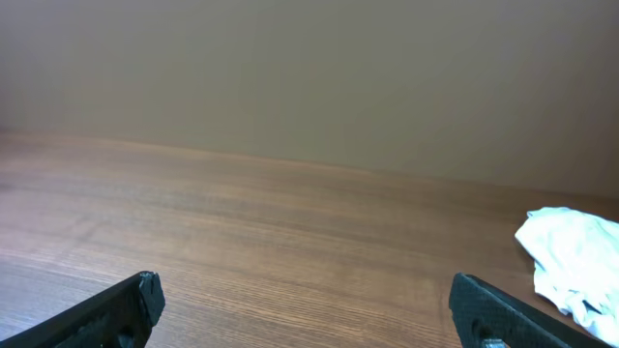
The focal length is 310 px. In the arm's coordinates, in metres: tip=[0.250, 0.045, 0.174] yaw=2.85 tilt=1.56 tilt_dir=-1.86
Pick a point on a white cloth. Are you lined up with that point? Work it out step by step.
White cloth: pixel (568, 238)
Where the gripper would land if lowered vertically: below the picture
Gap right in the picture: about 0.315 m
Gap up in the picture: about 0.233 m
Picture right, in the arm's axes = (cos(yaw), sin(yaw)) = (cos(2.85), sin(2.85)) = (-0.958, 0.287)
Picture up, in the arm's axes = (-sin(yaw), cos(yaw)) = (-0.287, -0.958)
Move = gap right * picture right + gap up * picture up = 0.315 * (-0.958, 0.287) + 0.233 * (-0.287, -0.958) = (-0.369, -0.133) m
Goal = tip + move = (0.250, 0.045) + (-0.369, -0.133) = (-0.119, -0.088) m
Length of the move = sqrt((-0.369)^2 + (-0.133)^2) = 0.392 m
Lined up (within 0.02 m)? 0.392 >= 0.02, so no
